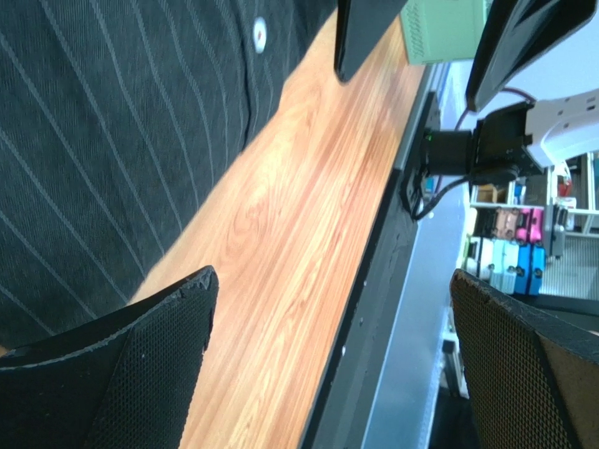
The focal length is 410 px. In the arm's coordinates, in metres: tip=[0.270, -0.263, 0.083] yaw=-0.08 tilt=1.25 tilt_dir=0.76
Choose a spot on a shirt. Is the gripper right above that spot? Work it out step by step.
Shirt: pixel (70, 140)
Going straight down, the gripper lands at: (178, 261)
Gap right in the image ≈ -0.059 m
Gap up in the image ≈ 0.047 m
Image right, in the arm's axes = (cos(yaw), sin(yaw)) = (cos(-0.08), sin(-0.08)) = (0.997, -0.080)
Image up, in the arm's axes = (-sin(yaw), cos(yaw)) = (0.080, 0.997)
Move = gap right × image right + gap up × image up = -0.059 × (0.997, -0.080) + 0.047 × (0.080, 0.997) = (-0.055, 0.052) m
Goal = tip + move = (0.270, -0.263) + (-0.055, 0.052) = (0.215, -0.211) m
Length of the move = √((-0.055)² + 0.052²) = 0.076 m
Lined up (within 0.02 m)? 0.076 ≥ 0.02, so no
